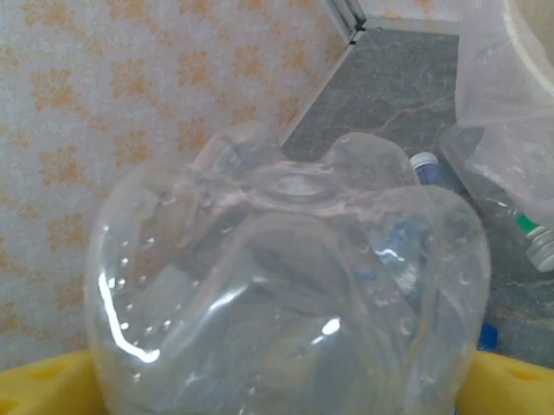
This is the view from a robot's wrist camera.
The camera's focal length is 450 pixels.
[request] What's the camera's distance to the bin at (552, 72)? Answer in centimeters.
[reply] approximately 15.8 centimeters
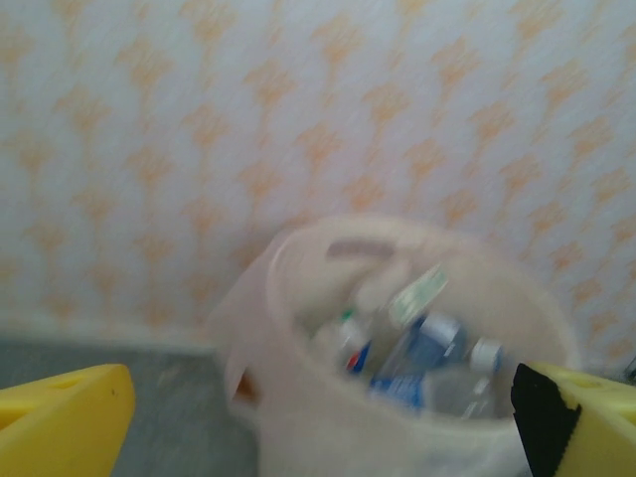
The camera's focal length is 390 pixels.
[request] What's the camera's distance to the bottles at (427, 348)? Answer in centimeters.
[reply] approximately 37.6 centimeters
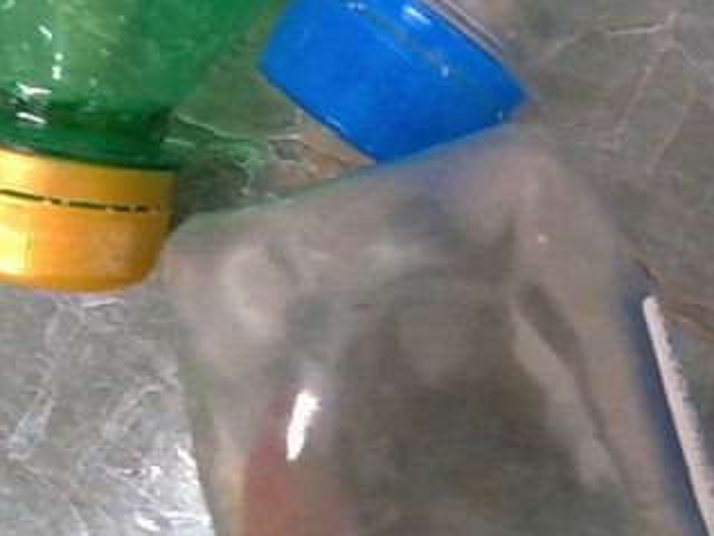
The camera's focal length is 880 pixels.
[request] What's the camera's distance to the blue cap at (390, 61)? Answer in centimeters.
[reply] approximately 10.1 centimeters
